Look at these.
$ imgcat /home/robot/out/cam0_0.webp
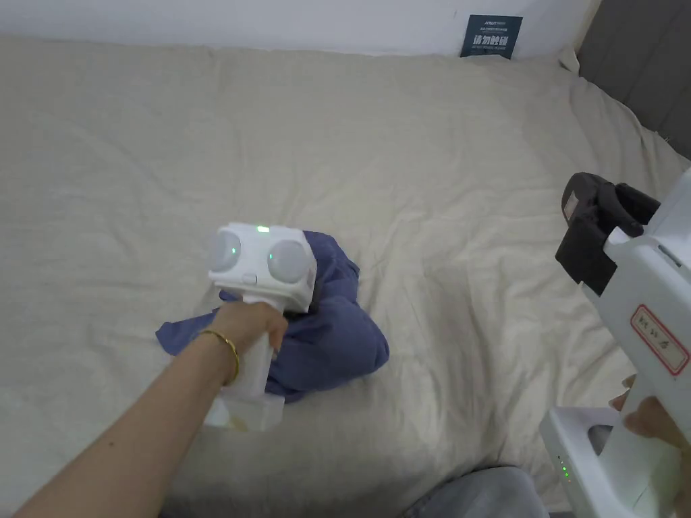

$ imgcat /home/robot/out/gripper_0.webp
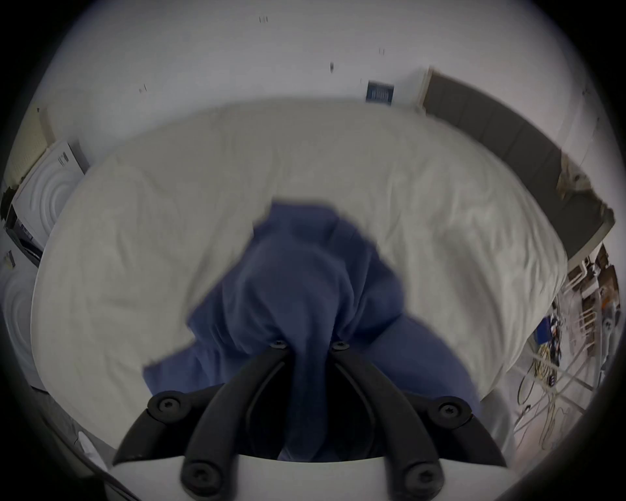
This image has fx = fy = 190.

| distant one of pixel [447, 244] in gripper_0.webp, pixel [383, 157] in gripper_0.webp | pixel [383, 157] in gripper_0.webp |
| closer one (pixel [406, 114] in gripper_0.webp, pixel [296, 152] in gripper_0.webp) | pixel [296, 152] in gripper_0.webp |
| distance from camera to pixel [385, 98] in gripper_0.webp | 0.80 m |
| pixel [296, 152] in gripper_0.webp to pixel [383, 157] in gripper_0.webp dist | 0.19 m |
